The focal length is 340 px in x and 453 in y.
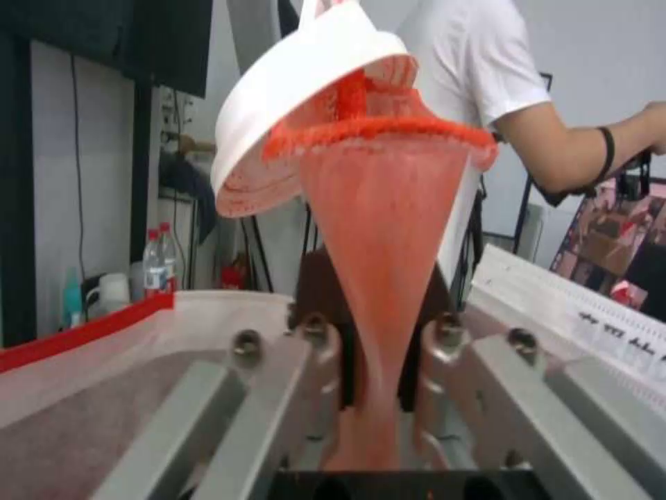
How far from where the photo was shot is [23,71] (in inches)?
25.05

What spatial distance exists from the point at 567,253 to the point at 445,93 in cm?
85.2

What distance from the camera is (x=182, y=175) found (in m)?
1.569

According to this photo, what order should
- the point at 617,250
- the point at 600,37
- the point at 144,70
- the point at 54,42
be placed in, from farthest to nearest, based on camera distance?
the point at 600,37 > the point at 617,250 > the point at 144,70 > the point at 54,42

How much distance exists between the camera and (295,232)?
2725 millimetres

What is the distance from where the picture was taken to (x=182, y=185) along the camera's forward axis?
156.1 centimetres

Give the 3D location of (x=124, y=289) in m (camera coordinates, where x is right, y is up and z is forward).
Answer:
(-0.673, -0.093, 1.054)

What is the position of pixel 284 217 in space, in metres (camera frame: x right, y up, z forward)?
(-0.413, 0.196, 2.700)

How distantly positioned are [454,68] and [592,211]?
2.700 feet

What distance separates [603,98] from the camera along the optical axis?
107.59 inches

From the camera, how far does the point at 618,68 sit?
8.811 feet

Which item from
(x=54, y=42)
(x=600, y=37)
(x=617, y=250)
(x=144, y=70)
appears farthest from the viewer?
(x=600, y=37)

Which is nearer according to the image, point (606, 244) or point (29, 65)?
point (29, 65)

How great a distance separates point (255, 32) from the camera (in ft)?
4.489

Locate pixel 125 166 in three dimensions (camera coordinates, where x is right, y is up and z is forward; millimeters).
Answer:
(-708, 211, 1111)

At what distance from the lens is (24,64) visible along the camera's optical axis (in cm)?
63.5

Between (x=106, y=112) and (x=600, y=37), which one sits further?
(x=600, y=37)

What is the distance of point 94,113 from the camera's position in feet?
3.013

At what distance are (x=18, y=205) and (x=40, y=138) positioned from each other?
0.454 ft

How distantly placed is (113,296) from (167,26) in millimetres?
618

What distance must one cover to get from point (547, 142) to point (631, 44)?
299.5cm

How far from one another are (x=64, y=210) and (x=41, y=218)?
66 mm

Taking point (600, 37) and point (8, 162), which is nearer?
point (8, 162)
